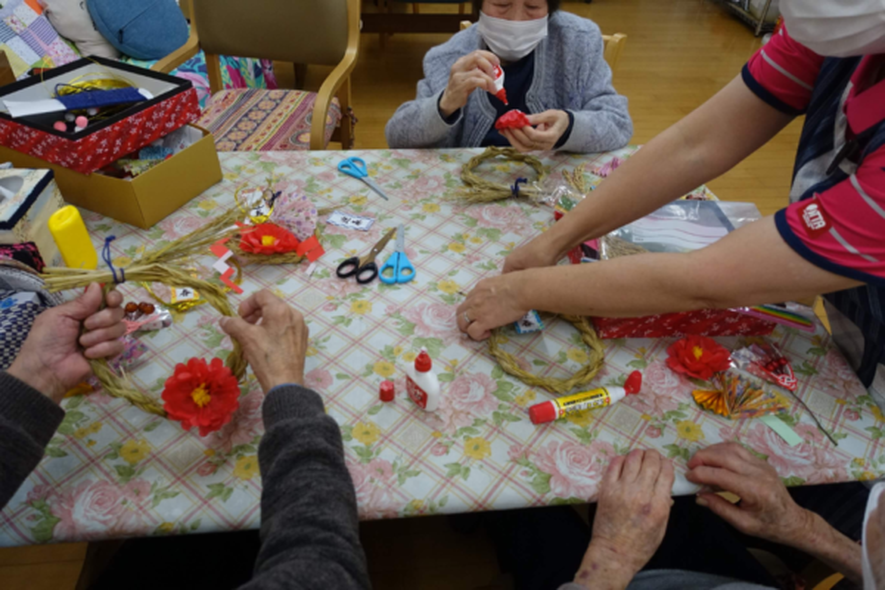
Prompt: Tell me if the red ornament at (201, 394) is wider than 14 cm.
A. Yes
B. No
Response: B. No

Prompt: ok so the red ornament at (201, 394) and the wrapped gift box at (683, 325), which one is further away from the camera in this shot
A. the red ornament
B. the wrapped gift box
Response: B. the wrapped gift box

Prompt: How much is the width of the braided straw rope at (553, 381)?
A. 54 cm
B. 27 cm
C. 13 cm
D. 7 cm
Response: C. 13 cm

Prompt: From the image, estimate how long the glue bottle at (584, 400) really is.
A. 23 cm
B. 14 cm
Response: B. 14 cm

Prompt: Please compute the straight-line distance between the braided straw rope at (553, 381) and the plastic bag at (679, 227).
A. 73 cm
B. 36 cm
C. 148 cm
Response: B. 36 cm

